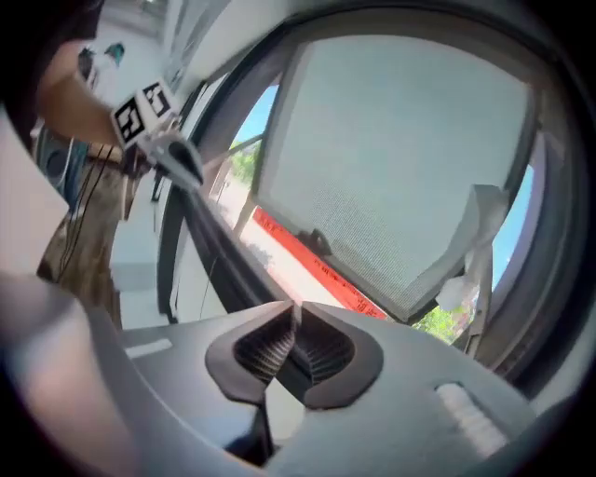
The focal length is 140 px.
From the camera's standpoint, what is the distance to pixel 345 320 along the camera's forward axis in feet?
0.230

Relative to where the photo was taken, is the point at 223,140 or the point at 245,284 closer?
the point at 245,284

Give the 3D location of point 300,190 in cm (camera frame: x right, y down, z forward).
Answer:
(0.8, -15.9, 49.0)

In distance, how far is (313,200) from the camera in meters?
0.464

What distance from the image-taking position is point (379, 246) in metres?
0.355

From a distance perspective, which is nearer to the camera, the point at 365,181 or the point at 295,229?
the point at 365,181

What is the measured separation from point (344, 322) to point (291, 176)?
0.512 meters

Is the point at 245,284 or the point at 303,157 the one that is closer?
the point at 245,284

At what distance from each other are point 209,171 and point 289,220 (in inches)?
14.28

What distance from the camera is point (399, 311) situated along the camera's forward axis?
31.7cm

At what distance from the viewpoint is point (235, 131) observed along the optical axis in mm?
436

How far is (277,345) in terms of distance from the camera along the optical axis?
82 millimetres

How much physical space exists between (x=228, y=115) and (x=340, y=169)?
16.77 inches

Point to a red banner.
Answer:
(308,256)

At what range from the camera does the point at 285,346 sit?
0.090 m

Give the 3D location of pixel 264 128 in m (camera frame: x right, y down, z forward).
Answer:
(-0.139, -0.434, 0.482)

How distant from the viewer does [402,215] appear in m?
0.297

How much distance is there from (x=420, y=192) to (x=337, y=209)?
229mm
